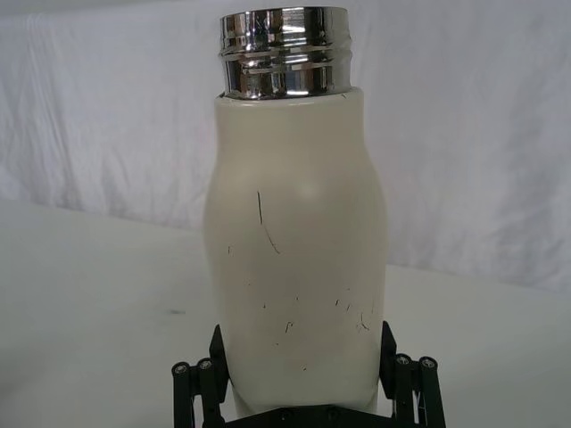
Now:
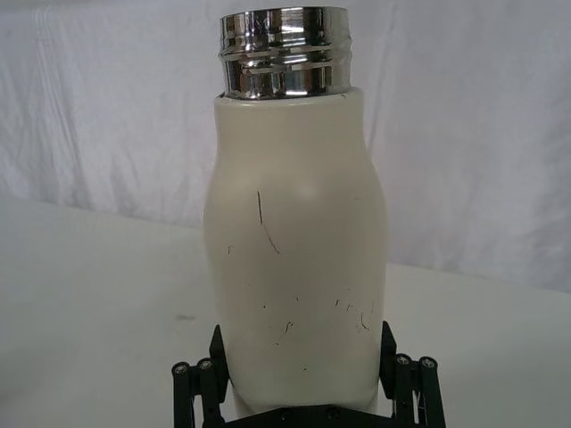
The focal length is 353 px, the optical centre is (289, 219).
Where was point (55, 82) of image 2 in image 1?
[46, 86]
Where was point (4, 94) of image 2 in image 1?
out of view
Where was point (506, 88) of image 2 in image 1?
[473, 100]
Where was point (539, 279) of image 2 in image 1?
[505, 275]
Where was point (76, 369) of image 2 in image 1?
[75, 361]
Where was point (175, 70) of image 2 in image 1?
[165, 78]
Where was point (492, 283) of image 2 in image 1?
[462, 278]
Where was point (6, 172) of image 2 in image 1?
out of view
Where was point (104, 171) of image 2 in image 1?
[95, 173]
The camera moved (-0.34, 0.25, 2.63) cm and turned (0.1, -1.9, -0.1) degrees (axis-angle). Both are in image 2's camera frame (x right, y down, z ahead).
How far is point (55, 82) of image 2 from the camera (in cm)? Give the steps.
Same point in image 1: (46, 86)
Lens distortion: small
Corrected for the turn = (46, 86) rotated by (-0.1, 1.9, 0.1) degrees = (63, 89)
Shift in x = 63 - 55 = 8 px, too small to triangulate
Depth ~ 57.1 cm
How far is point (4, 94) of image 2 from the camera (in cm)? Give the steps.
Same point in image 1: out of view, so can't triangulate
Depth ~ 62.5 cm
